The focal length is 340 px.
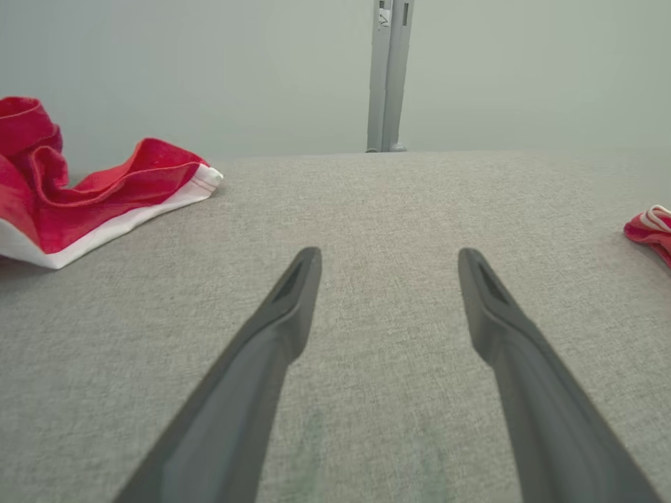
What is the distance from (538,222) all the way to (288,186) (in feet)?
0.711

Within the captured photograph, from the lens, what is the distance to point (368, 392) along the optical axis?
15.9cm

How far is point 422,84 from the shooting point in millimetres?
664

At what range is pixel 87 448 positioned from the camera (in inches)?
5.79

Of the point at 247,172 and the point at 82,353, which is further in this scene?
the point at 247,172

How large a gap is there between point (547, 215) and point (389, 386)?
0.691ft

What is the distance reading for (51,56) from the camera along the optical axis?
21.55 inches

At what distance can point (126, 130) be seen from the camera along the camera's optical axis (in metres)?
0.632

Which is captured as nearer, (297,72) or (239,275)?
(239,275)

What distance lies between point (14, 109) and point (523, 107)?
83.4 cm

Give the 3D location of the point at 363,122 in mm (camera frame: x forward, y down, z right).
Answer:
(687, -265, 59)

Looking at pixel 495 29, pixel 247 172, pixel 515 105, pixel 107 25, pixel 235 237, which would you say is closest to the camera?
pixel 235 237

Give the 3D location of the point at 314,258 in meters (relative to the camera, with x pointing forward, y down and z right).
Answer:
(0.099, 0.002, -0.006)

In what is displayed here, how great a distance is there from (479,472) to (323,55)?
2.123 feet

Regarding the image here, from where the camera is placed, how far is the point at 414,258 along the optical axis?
227 millimetres

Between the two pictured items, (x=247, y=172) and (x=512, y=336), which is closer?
(x=512, y=336)

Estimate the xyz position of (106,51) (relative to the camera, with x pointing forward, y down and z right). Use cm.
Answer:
(55.5, -31.4, -35.7)

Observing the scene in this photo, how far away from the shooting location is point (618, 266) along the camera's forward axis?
0.218m

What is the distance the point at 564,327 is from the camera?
0.180m

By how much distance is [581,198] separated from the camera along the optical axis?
0.292 metres

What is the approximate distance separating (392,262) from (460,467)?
0.121 meters

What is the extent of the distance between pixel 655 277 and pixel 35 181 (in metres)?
0.410

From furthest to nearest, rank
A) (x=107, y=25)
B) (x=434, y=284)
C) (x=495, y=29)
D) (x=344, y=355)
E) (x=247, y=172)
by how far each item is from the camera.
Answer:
(x=495, y=29) > (x=107, y=25) > (x=247, y=172) > (x=434, y=284) > (x=344, y=355)
